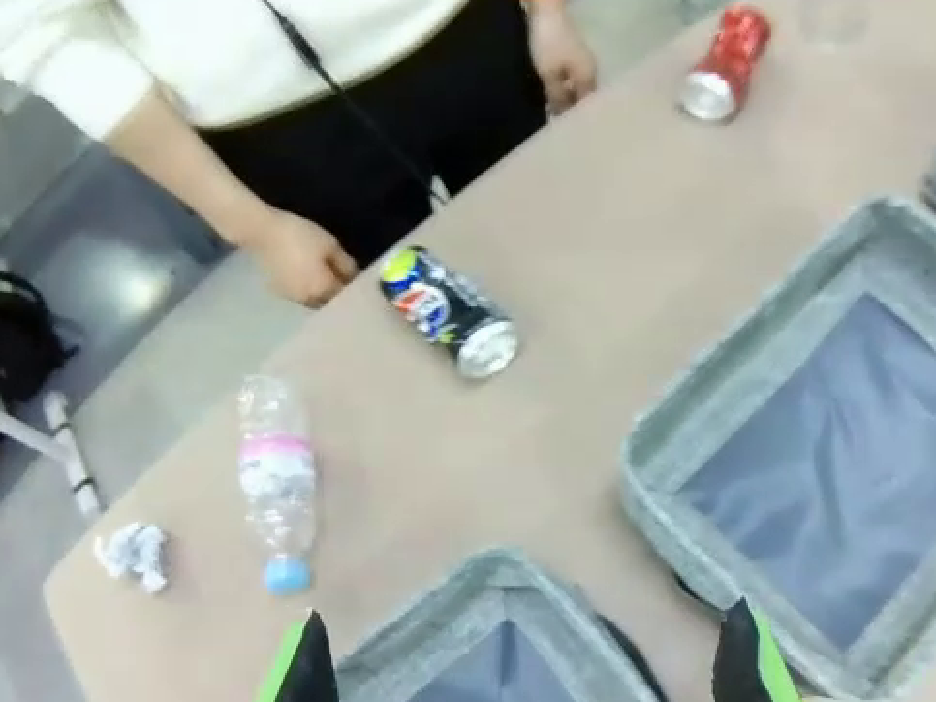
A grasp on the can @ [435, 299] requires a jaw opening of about 54 millimetres.
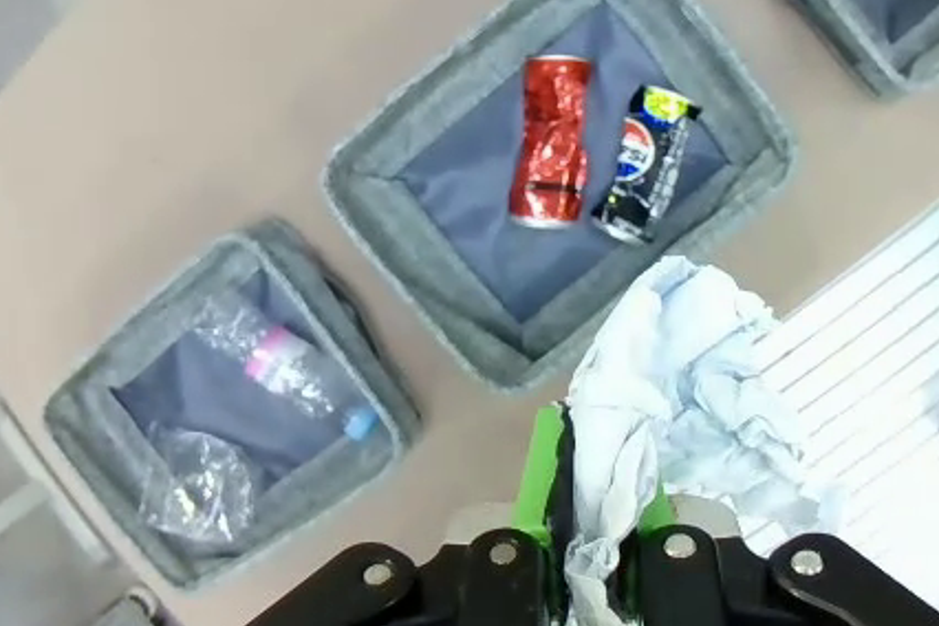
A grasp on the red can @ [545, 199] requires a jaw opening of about 44 millimetres.
